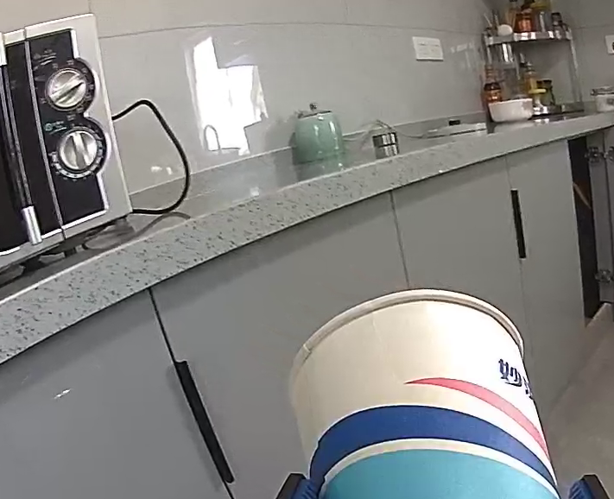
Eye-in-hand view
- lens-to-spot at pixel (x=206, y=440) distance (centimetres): 53.7
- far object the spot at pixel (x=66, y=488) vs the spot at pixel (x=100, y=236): spot at pixel (x=100, y=236)
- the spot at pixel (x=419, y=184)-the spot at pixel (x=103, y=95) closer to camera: spot at pixel (x=103, y=95)
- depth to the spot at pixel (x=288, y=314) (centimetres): 62.9
